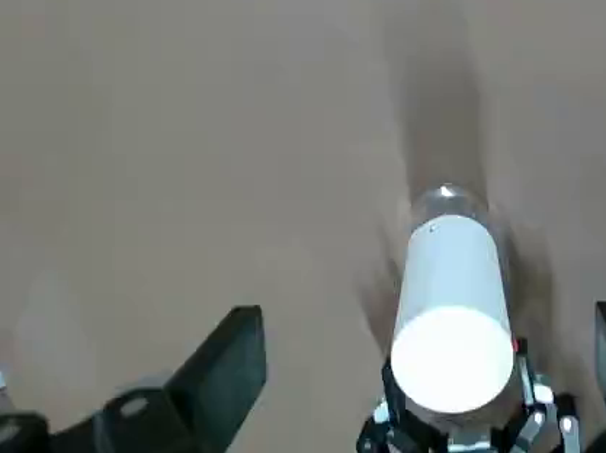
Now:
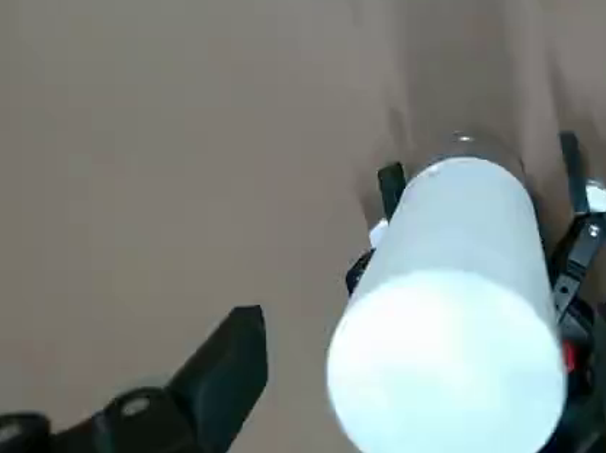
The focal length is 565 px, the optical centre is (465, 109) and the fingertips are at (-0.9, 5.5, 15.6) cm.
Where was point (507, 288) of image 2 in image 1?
[495, 321]
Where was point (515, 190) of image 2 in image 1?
[488, 242]
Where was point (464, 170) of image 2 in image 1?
[451, 226]
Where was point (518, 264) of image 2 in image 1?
[497, 303]
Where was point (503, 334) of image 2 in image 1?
[493, 348]
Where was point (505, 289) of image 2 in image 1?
[493, 325]
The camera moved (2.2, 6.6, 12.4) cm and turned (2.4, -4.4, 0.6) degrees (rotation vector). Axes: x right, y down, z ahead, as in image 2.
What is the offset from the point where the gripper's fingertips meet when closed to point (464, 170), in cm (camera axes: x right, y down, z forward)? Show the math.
Same point in image 1: (451, 226)
Lens distortion: small
With the camera's turn undone = (451, 226) rotated by (-2.4, 4.4, -0.6) degrees = (496, 251)
Disparity in y = 251 - 170 = 81 px
Pixels from centre = 251 - 109 = 142 px
Depth = (focal length * move down - pixels from centre * move ahead) / disparity = (565 * 6.6 - 142 * 12.4) / 81 = (3729 - 1760.8) / 81 = 1968.2 / 81 = 24.3 cm
Right of the camera = (x - centre x) * depth / focal length = (464 - 465) * 24.3 / 565 = 0.0 cm
Down from the camera = (y - centre y) * depth / focal length = (170 - 109) * 24.3 / 565 = 2.6 cm
From the fingertips = (right, down, depth) - fingertips = (0.0, 2.6, 24.3) - (-0.9, 5.5, 15.6) = (0.9, -2.9, 8.7) cm
Would closing now pinch that exact spot? no
